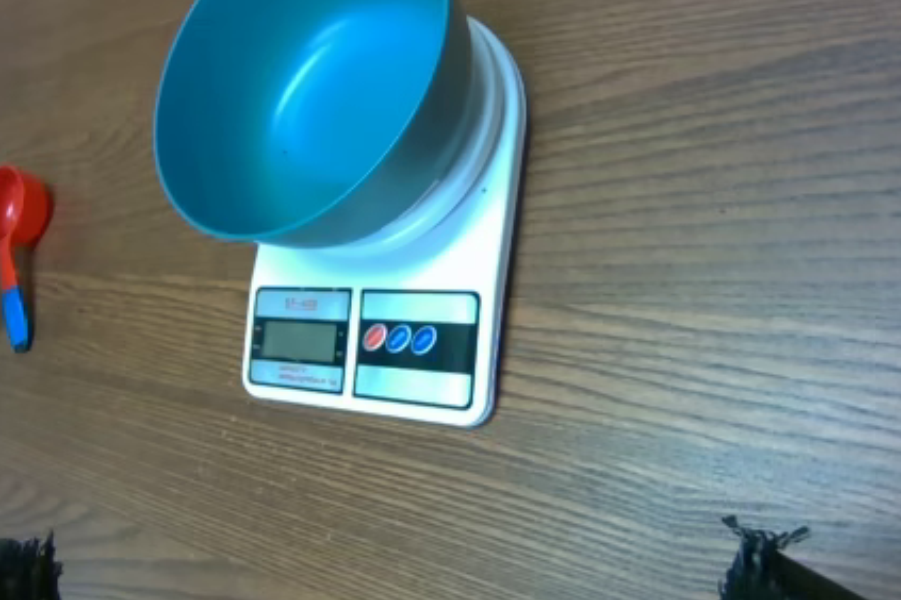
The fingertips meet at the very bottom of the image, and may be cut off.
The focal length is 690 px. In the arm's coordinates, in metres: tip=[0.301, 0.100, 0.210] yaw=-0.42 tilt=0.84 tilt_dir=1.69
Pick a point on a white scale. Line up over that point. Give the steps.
White scale: at (378, 309)
Going straight down, the gripper lands at: (661, 535)
Offset right in the picture ≈ -0.125 m
Offset up in the picture ≈ 0.108 m
Picture right, in the arm's axes = (cos(yaw), sin(yaw)) = (cos(-0.42), sin(-0.42)) = (0.913, -0.408)
Picture up, in the arm's axes = (-sin(yaw), cos(yaw)) = (0.408, 0.913)
Move = offset right * picture right + offset up * picture up = -0.125 * (0.913, -0.408) + 0.108 * (0.408, 0.913) = (-0.070, 0.150) m
Target = tip + move = (0.301, 0.100) + (-0.070, 0.150) = (0.231, 0.250) m
Distance to move = sqrt((-0.070)^2 + 0.150^2) = 0.166 m
Already lined up (within 0.02 m)? 0.166 >= 0.02, so no
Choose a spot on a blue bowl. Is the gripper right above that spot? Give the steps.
Blue bowl: at (316, 96)
Going straight down, the gripper lands at: (661, 535)
Offset right in the picture ≈ -0.153 m
Offset up in the picture ≈ 0.227 m
Picture right, in the arm's axes = (cos(yaw), sin(yaw)) = (cos(-0.42), sin(-0.42)) = (0.913, -0.408)
Picture up, in the arm's axes = (-sin(yaw), cos(yaw)) = (0.408, 0.913)
Move = offset right * picture right + offset up * picture up = -0.153 * (0.913, -0.408) + 0.227 * (0.408, 0.913) = (-0.047, 0.270) m
Target = tip + move = (0.301, 0.100) + (-0.047, 0.270) = (0.254, 0.370) m
Distance to move = sqrt((-0.047)^2 + 0.270^2) = 0.274 m
Lined up (within 0.02 m)? 0.274 >= 0.02, so no
